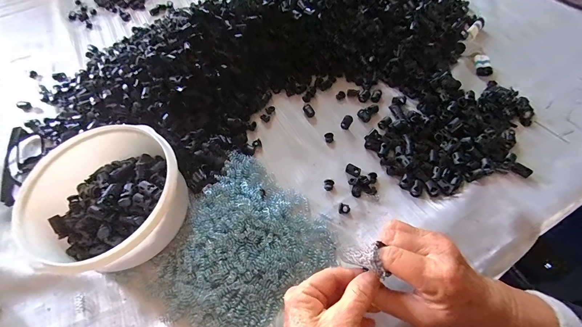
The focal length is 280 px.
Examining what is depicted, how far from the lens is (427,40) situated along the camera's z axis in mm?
438

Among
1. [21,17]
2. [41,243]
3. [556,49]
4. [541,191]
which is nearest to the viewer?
[41,243]

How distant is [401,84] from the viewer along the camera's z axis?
0.436m

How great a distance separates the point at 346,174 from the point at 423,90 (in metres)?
0.177

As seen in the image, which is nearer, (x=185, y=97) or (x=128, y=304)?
(x=128, y=304)

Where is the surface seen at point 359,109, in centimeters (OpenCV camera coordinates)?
(10.4, -8.3, 43.2)

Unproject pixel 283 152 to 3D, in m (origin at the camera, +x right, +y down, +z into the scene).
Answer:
(-0.011, -0.016, 0.403)

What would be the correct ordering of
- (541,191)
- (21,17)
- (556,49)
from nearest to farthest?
1. (541,191)
2. (556,49)
3. (21,17)

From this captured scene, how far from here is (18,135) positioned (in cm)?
43.1

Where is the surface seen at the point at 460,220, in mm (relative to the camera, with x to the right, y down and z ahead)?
(195, 66, 327)

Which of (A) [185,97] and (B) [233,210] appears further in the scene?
(A) [185,97]

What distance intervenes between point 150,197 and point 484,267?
366mm

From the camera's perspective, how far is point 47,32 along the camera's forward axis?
1.985 ft

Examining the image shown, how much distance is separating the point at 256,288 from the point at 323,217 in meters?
0.112

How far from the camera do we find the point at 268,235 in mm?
324

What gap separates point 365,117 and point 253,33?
223mm

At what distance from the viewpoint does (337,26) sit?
1.521 ft

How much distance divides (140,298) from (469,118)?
1.512 ft

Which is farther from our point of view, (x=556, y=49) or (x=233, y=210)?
(x=556, y=49)

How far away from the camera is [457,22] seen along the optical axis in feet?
1.563

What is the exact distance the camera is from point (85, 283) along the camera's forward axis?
0.321 m

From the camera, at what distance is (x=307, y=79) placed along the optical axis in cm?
46.8

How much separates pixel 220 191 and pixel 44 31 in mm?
602
